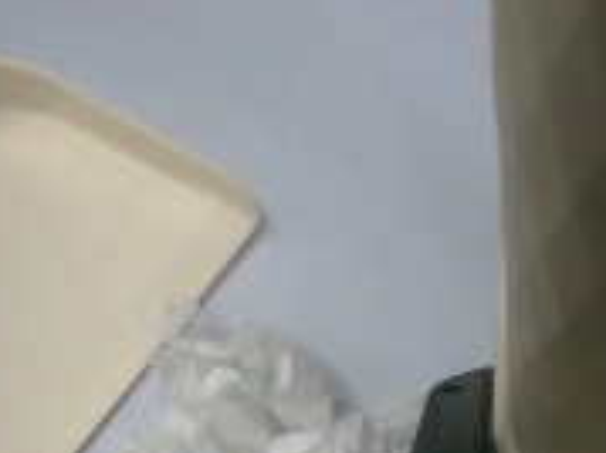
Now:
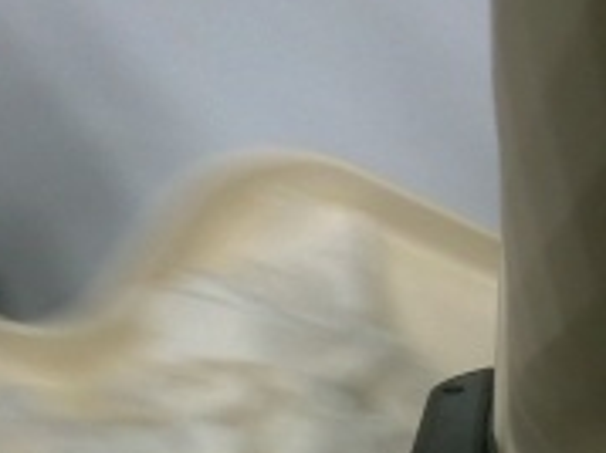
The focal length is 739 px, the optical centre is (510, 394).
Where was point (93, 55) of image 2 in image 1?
out of view
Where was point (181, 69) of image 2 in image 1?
out of view
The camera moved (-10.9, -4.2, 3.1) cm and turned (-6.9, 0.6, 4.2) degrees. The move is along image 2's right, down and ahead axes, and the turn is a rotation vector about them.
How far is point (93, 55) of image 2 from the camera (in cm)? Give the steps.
Match in image 1: out of view, so can't triangulate
Depth by eye ≈ 22.7 cm
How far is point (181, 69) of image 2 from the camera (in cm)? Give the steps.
Match in image 1: out of view, so can't triangulate
Depth by eye ≈ 22.8 cm
